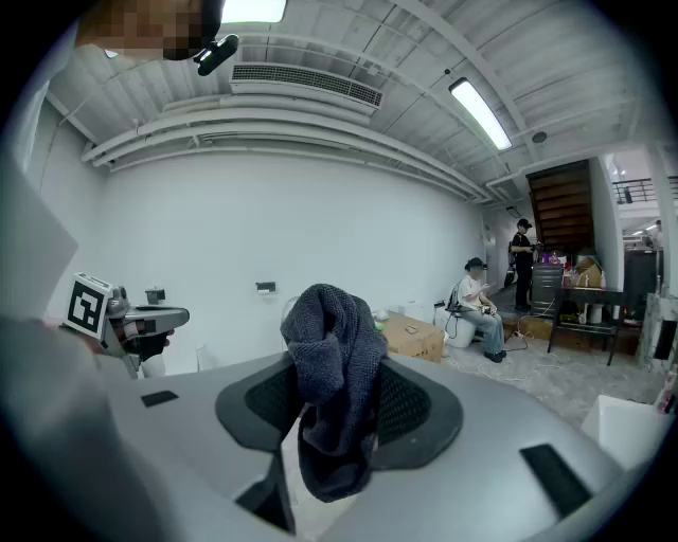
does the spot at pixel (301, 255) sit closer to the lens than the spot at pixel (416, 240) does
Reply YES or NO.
YES.
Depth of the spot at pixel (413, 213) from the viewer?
2.09m.
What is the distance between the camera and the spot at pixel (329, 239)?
1.64m.
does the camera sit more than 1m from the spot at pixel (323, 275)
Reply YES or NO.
YES.
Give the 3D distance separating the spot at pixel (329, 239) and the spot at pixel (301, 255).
0.34m.
